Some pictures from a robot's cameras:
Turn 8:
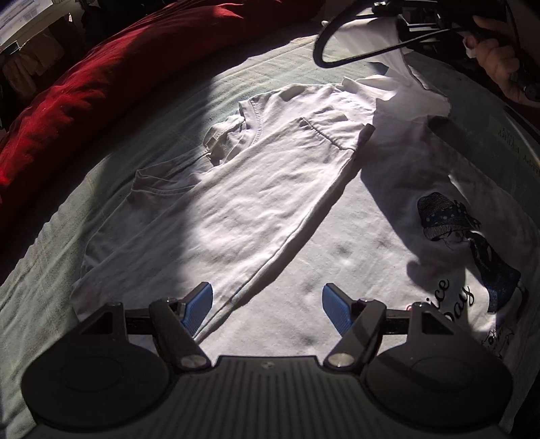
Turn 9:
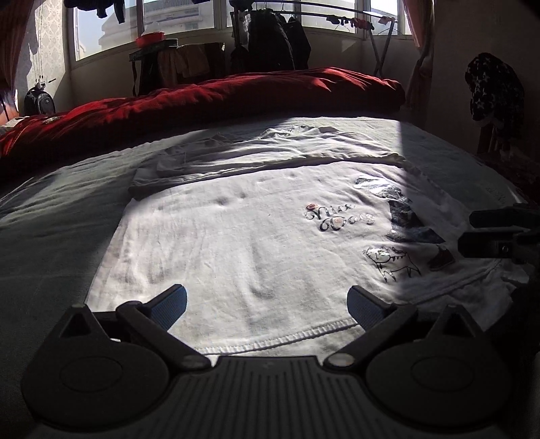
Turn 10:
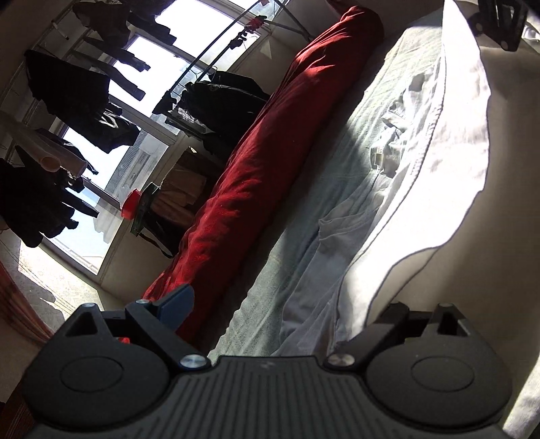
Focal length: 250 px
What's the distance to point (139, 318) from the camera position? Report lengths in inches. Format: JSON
{"estimate_in": 3.1}
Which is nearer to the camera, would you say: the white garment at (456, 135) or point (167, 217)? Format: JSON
{"estimate": "white garment at (456, 135)"}
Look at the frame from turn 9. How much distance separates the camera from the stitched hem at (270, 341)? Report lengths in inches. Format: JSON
{"estimate_in": 6.4}
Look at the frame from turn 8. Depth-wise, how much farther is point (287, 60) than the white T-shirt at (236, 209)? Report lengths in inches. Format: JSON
{"estimate_in": 6.8}
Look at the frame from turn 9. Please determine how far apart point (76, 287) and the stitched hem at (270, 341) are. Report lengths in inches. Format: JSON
{"estimate_in": 7.9}
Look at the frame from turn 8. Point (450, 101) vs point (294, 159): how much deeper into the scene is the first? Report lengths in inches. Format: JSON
{"estimate_in": 2.0}
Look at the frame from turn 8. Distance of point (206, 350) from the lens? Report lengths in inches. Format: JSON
{"estimate_in": 7.4}
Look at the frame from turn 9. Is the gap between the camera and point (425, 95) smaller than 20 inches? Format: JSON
{"estimate": false}
